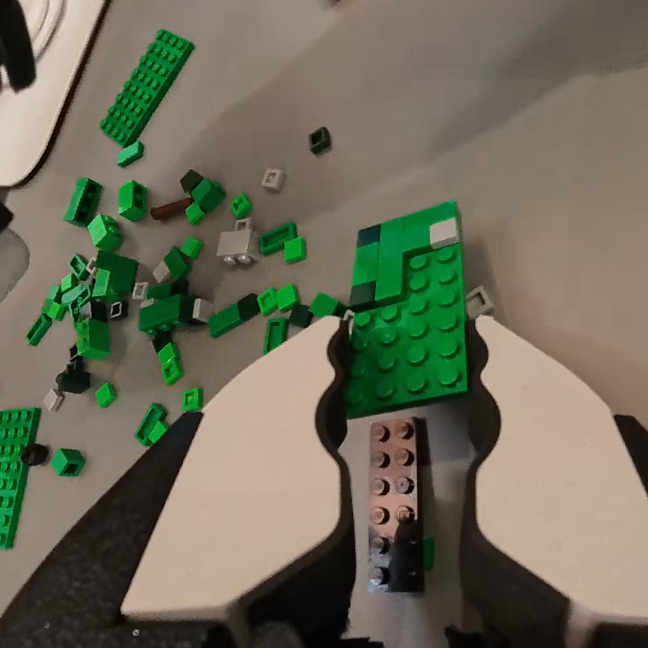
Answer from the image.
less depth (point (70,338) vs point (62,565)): Point (62,565).
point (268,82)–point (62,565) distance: 8.8in.
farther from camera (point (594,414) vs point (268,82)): Point (268,82).
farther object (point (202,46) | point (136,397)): Point (202,46).
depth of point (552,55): 6.4in.
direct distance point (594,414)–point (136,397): 7.7in.
